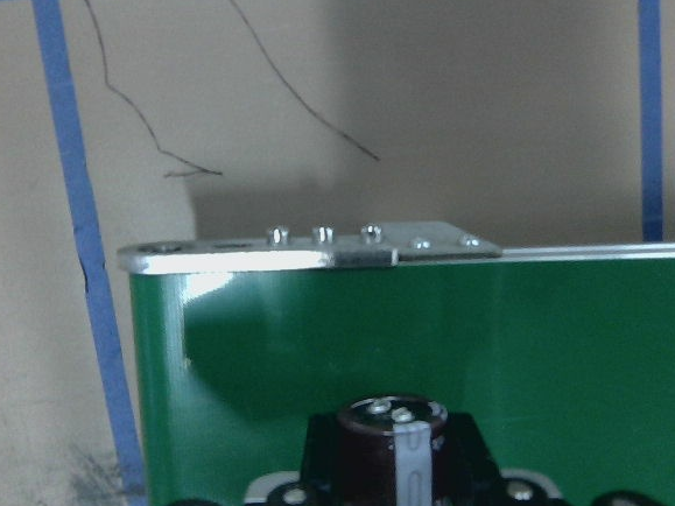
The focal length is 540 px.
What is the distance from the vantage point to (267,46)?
0.218 m

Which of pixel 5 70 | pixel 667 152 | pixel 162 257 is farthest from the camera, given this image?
pixel 667 152

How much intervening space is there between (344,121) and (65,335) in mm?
148

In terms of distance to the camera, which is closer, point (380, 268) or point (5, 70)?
point (380, 268)

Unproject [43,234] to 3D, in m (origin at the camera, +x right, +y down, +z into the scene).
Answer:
(-0.120, -0.007, 0.223)

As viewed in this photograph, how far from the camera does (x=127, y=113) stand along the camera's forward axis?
218 mm

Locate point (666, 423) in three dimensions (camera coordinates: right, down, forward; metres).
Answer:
(0.113, 0.059, 0.183)

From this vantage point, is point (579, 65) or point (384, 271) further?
point (579, 65)

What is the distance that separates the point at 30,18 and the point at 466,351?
205 mm

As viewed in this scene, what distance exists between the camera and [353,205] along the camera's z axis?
0.756 ft

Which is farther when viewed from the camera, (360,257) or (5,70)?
(5,70)

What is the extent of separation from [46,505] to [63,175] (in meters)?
0.146

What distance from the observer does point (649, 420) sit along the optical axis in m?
0.182

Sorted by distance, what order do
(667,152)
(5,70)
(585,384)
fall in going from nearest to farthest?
(585,384), (5,70), (667,152)

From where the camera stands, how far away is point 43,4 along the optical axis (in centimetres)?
20.9

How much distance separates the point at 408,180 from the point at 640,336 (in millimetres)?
106

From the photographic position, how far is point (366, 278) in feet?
0.539

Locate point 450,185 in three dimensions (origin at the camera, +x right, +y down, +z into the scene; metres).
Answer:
(0.049, -0.029, 0.232)

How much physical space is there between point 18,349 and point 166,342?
0.351ft

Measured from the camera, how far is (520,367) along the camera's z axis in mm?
175

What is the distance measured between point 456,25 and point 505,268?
4.47 inches

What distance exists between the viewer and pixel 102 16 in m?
0.212

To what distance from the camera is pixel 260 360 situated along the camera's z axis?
6.57 inches
